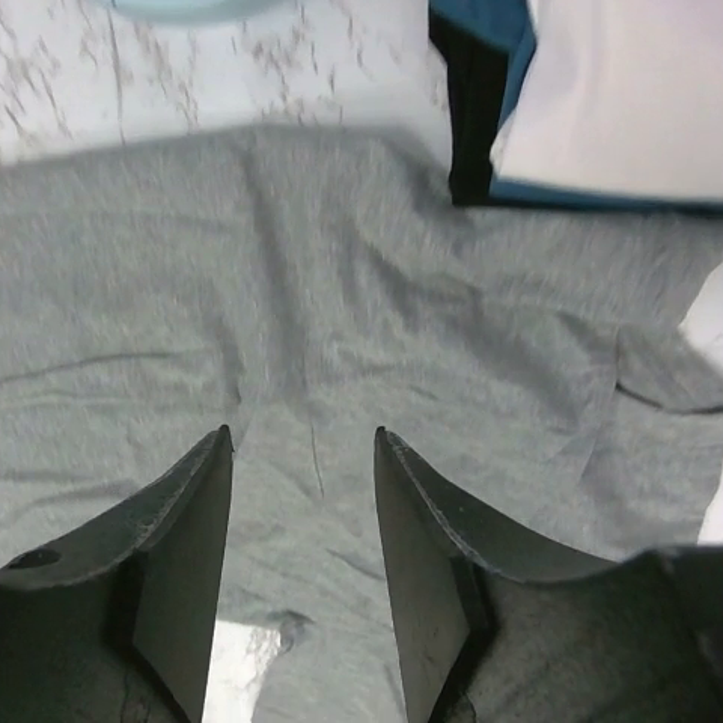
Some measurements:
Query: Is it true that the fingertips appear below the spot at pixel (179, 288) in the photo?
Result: Yes.
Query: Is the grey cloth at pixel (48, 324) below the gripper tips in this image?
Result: No.
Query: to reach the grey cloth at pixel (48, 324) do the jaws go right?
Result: No.
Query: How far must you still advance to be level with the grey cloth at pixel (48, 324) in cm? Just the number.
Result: 16.9
